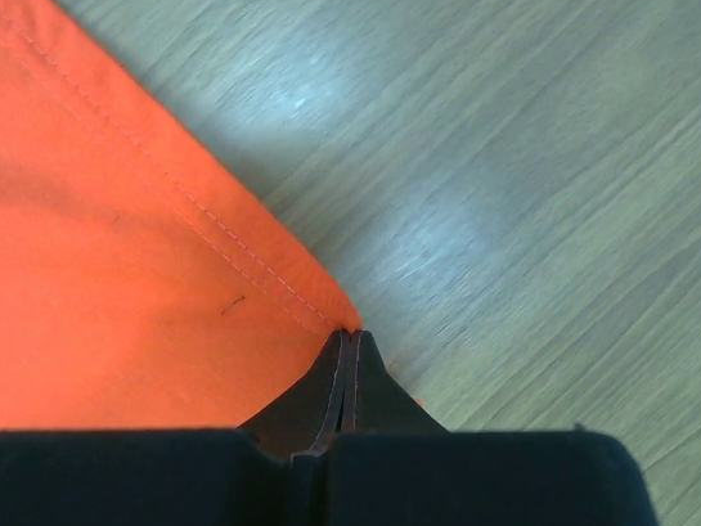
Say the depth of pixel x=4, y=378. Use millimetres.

168

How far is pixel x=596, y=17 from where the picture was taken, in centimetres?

16.8

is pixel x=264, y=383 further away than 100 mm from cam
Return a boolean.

True

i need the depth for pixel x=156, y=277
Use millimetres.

166

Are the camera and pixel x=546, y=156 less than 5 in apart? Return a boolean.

False

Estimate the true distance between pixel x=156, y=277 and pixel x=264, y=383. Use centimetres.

5.1

